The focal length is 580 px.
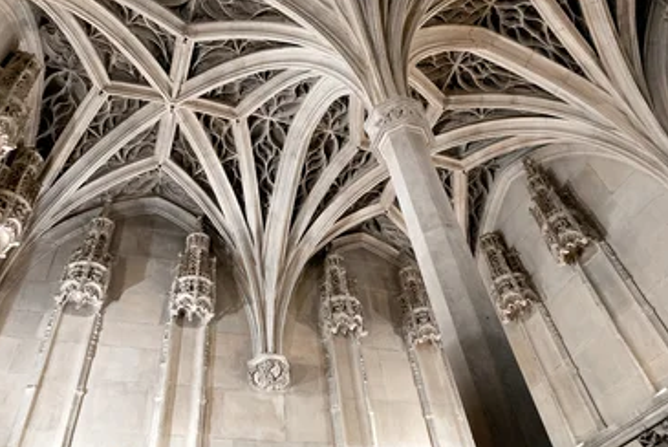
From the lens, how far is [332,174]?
10.7m

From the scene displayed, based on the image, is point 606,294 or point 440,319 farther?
point 606,294

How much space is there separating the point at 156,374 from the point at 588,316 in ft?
20.9

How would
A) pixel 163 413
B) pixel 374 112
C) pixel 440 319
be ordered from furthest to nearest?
pixel 163 413 → pixel 374 112 → pixel 440 319

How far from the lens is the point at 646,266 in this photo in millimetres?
8314

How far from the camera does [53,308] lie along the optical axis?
857 centimetres

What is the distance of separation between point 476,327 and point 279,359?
5031 millimetres

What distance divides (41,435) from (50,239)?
3536 millimetres

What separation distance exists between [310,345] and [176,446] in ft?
9.15

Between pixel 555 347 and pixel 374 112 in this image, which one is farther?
pixel 555 347

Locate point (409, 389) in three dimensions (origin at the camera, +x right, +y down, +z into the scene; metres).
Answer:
(1.18, 2.62, 9.59)

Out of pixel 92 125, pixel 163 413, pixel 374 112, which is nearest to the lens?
pixel 374 112

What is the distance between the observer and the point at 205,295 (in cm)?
922

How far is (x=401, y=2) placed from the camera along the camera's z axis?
734 centimetres

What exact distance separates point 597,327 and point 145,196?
8051mm

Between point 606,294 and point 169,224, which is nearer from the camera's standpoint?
point 606,294

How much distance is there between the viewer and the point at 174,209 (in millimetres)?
11084

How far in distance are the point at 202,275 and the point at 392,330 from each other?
3486mm

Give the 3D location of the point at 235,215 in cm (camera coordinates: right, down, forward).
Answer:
(-180, -16, 1045)

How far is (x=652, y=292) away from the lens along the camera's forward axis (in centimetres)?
817

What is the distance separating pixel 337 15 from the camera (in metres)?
7.50

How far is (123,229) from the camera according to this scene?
408 inches

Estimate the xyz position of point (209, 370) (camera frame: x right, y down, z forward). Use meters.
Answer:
(-1.87, 2.17, 8.75)
